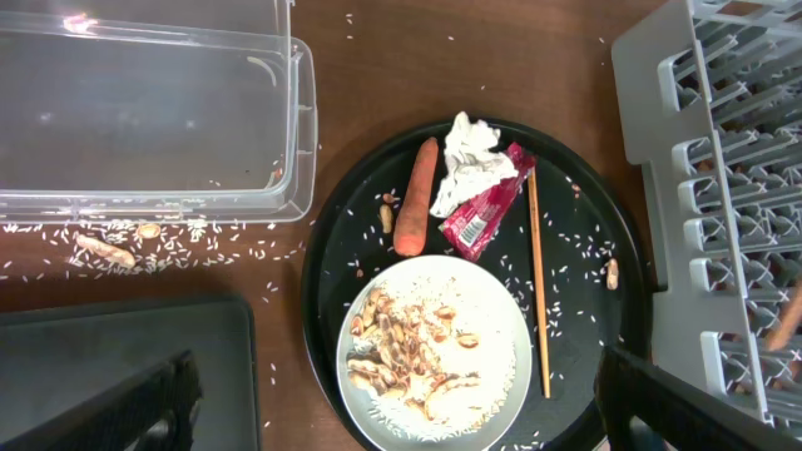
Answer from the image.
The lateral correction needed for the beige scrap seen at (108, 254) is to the left.
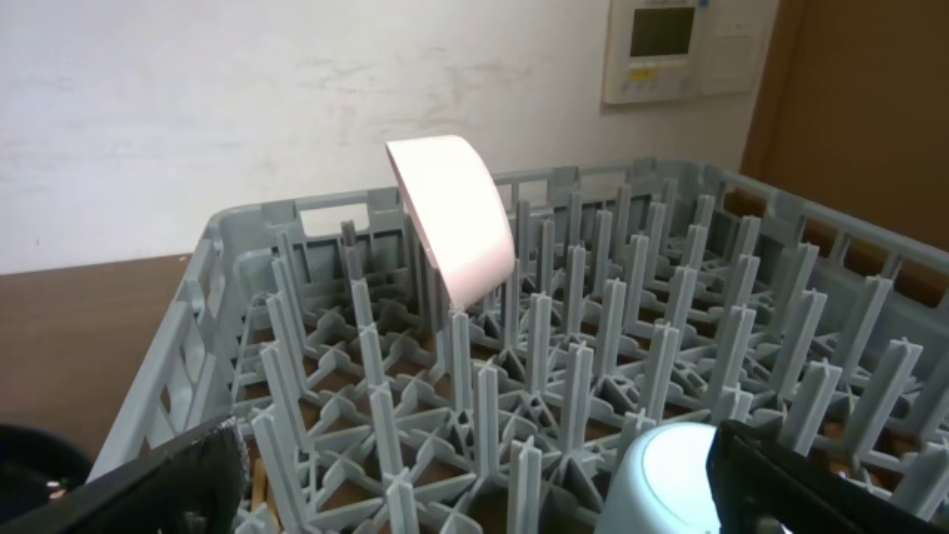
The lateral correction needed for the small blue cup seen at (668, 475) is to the right.
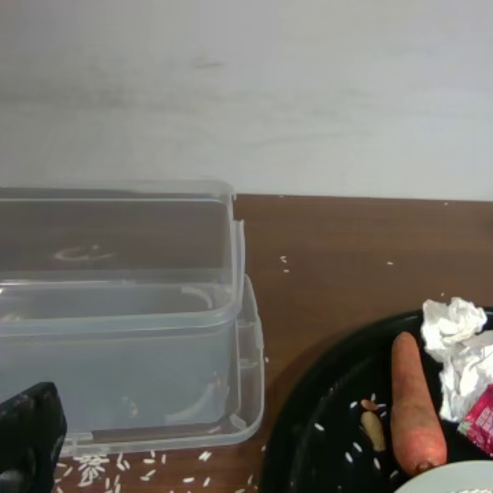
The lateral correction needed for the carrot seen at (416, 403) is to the right.
